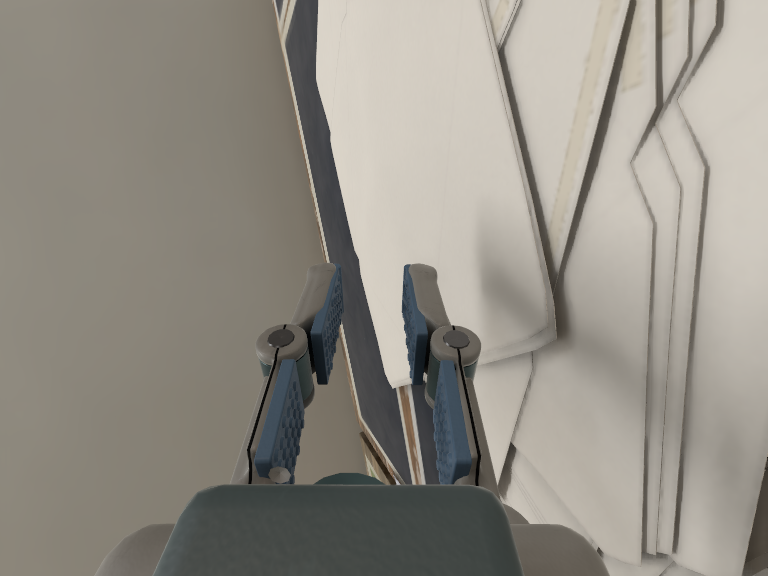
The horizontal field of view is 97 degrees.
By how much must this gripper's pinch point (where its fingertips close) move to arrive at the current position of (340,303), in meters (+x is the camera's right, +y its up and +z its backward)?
(-0.013, 0.002, -0.007)

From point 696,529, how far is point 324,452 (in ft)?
2.22

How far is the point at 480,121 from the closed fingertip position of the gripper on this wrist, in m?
0.09

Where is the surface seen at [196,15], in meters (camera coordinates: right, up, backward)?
(-0.282, 0.409, -0.515)

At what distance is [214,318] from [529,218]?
57.2 cm

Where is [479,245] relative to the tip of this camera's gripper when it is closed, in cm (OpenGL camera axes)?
(4.8, 2.7, -1.9)

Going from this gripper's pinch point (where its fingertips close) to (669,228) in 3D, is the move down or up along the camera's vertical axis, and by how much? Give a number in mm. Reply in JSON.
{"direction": "up", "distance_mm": 23}

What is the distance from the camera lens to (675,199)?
0.275 ft

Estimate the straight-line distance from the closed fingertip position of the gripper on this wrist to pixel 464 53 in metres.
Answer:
0.11

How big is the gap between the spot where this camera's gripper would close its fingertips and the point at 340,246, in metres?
0.33

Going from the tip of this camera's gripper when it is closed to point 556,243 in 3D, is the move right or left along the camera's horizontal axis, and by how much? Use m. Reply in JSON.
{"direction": "right", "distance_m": 0.064}

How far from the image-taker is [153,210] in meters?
0.53

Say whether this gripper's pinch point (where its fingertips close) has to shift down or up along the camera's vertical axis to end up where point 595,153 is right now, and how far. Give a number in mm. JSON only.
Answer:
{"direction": "up", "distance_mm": 48}

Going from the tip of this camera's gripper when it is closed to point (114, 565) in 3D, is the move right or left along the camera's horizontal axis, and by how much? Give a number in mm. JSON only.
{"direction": "left", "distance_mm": 31}

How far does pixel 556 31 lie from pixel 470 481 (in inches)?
4.90

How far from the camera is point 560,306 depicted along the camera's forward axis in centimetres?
12.5

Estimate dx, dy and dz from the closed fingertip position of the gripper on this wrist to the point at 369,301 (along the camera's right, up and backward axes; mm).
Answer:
(-11, -7, -236)

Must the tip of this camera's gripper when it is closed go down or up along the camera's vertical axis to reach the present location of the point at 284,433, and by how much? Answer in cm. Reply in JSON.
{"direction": "down", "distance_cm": 2.7}

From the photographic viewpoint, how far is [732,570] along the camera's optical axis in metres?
0.09

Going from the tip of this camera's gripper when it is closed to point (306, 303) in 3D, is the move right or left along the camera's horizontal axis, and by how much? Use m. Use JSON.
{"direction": "left", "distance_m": 0.022}
